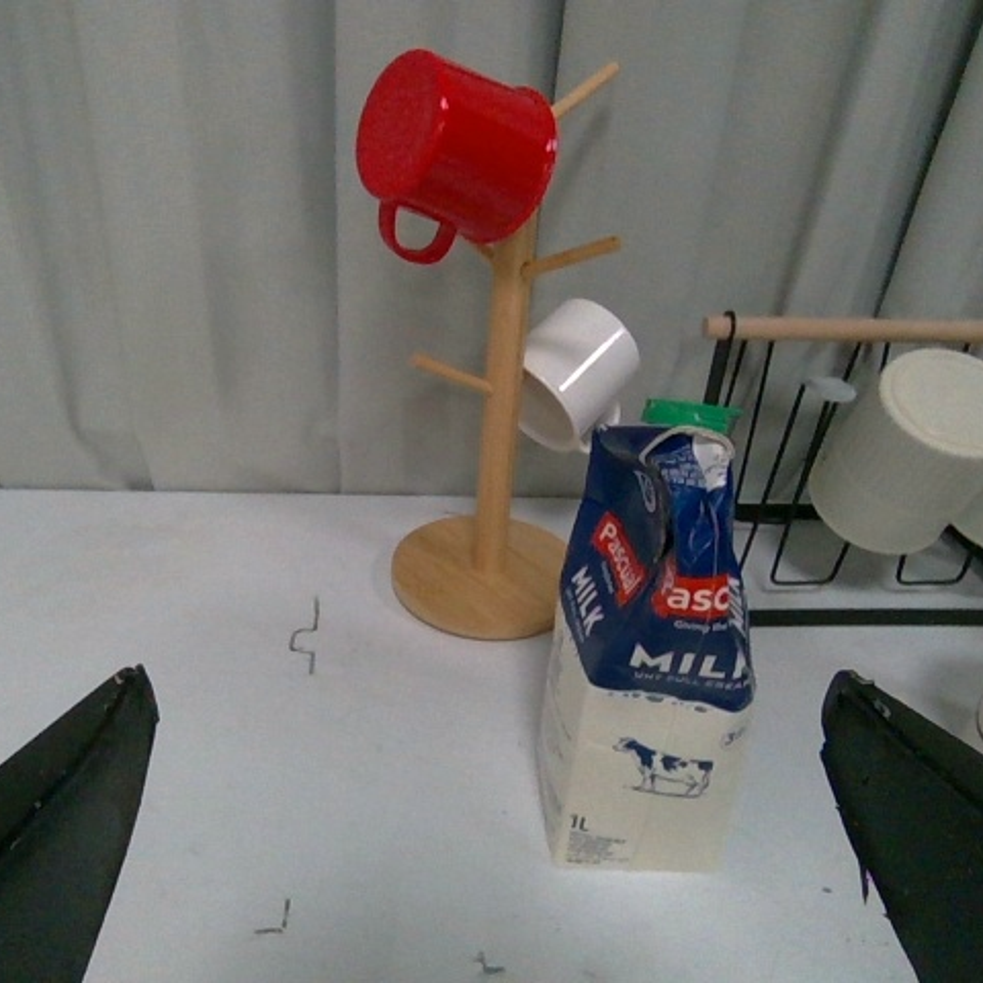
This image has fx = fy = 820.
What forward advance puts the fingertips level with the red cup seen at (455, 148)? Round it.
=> 0.30m ahead.
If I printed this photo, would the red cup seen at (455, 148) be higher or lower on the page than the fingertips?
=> In the photo, the red cup seen at (455, 148) appears higher than the fingertips.
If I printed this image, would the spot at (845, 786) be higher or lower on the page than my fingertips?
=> In the image, the spot at (845, 786) appears lower than the fingertips.
